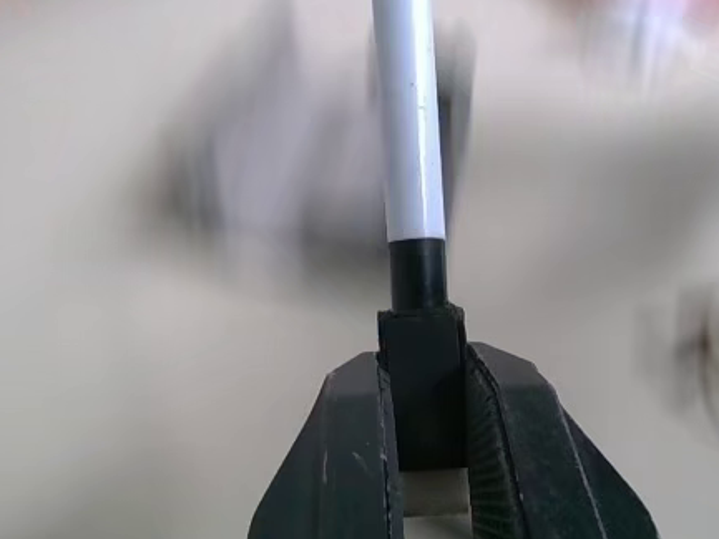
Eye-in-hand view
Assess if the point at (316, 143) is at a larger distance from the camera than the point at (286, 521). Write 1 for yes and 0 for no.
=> 1
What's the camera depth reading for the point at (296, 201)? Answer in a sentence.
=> In camera coordinates, the point at (296, 201) has a depth of 31.1 cm.
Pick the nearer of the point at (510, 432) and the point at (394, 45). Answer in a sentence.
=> Looking at the point at (510, 432) and the point at (394, 45), what sits nearer the lens is the point at (510, 432).
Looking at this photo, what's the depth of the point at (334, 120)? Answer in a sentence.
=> The point at (334, 120) sits 37.1 cm from the camera.
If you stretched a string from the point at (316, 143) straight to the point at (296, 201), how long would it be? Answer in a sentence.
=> The real-world distance between the point at (316, 143) and the point at (296, 201) is approximately 5.4 cm.
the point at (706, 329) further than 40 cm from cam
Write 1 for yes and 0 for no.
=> 0
